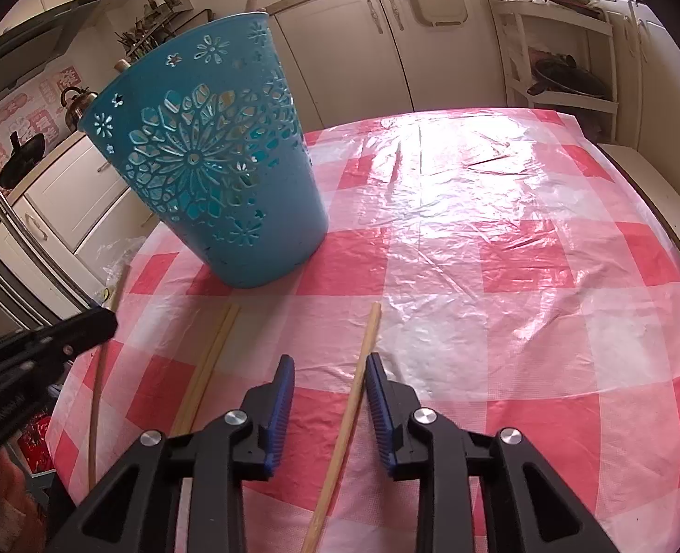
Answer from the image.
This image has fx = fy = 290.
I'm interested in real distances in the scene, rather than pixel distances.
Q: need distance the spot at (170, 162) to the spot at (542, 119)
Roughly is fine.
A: ~0.36 meters.
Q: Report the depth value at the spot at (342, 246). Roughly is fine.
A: ~0.19 meters.
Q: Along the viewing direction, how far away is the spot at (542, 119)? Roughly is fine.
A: ~0.23 meters.
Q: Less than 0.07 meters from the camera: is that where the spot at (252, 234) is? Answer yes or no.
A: No.
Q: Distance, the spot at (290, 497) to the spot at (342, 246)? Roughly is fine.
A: ~0.15 meters.
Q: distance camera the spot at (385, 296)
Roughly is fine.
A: ~0.15 meters.
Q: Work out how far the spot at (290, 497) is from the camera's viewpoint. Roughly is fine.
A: ~0.10 meters.
